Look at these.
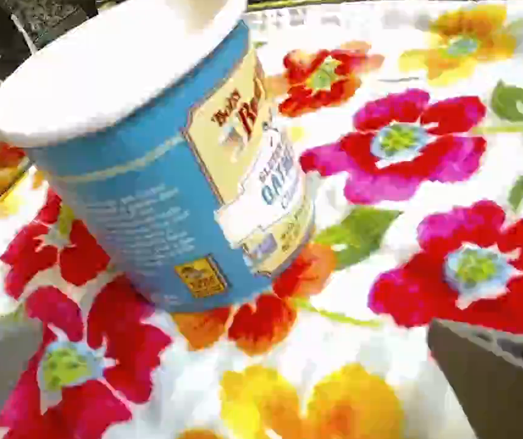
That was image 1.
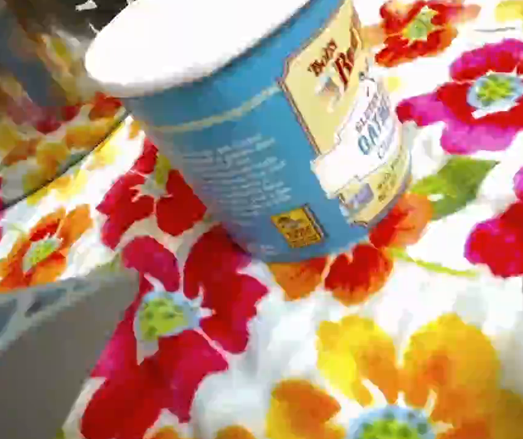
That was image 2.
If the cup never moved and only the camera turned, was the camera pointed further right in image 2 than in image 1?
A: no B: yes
A
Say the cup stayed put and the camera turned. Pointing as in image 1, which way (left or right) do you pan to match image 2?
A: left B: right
A
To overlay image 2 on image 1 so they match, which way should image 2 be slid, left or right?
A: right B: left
B
